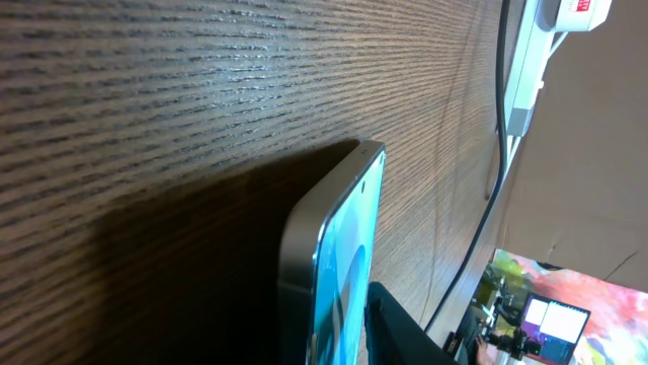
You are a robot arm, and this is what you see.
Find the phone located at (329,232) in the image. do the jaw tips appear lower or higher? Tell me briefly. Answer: In the image, the jaw tips appear lower than the phone located at (329,232).
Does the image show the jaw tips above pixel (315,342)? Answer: Yes.
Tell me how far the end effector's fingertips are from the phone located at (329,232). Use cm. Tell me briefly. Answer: The distance separating the phone located at (329,232) from the fingertips is 4.0cm.
